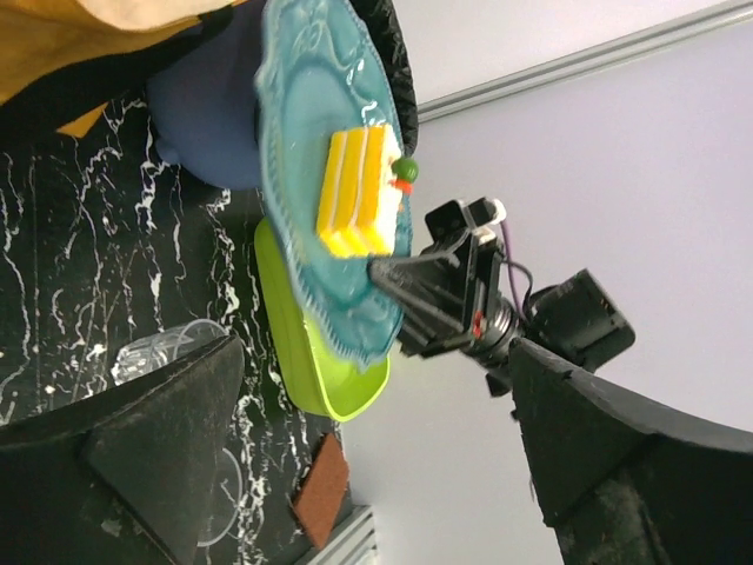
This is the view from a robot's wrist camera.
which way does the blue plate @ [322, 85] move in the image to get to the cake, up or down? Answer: down
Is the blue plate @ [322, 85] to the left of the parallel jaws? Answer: yes
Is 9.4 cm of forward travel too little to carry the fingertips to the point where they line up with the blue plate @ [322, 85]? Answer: yes
